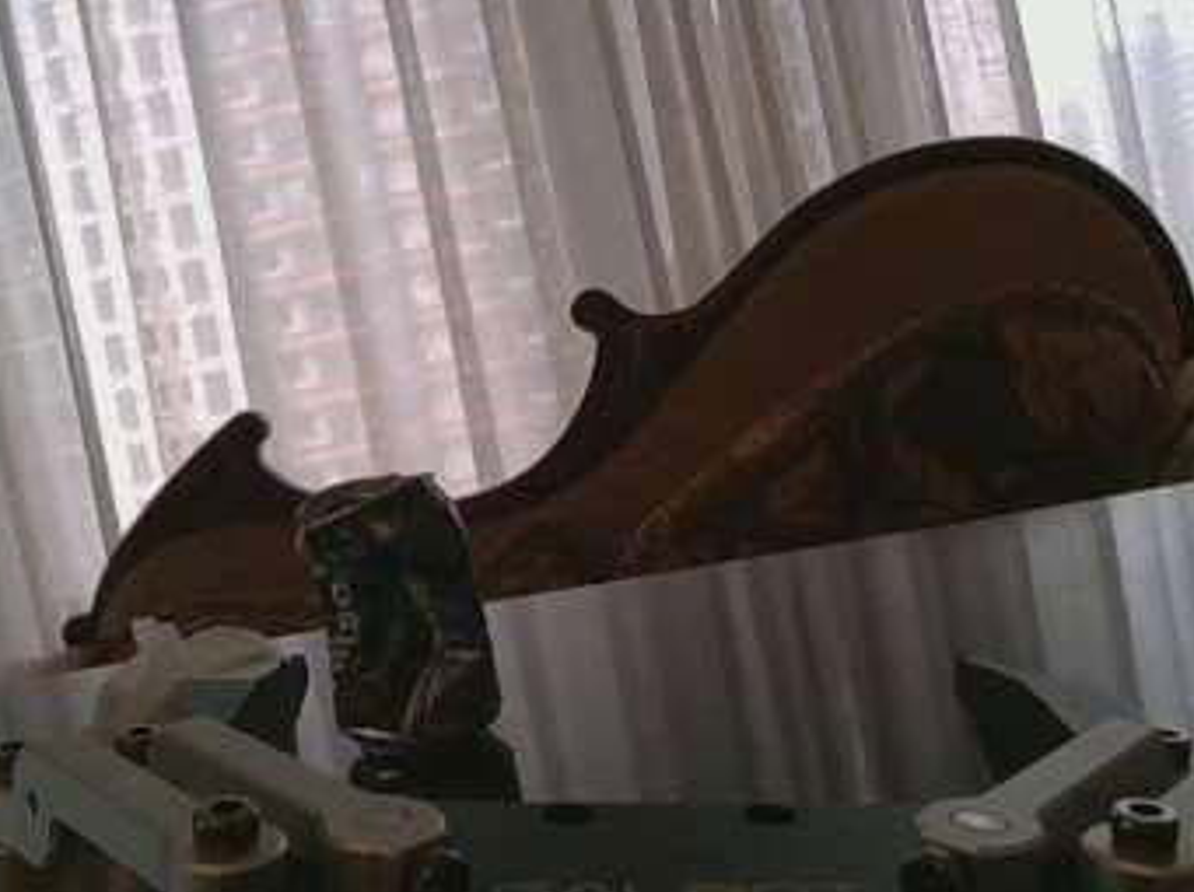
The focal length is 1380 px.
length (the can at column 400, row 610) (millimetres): 94
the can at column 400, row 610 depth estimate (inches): 19
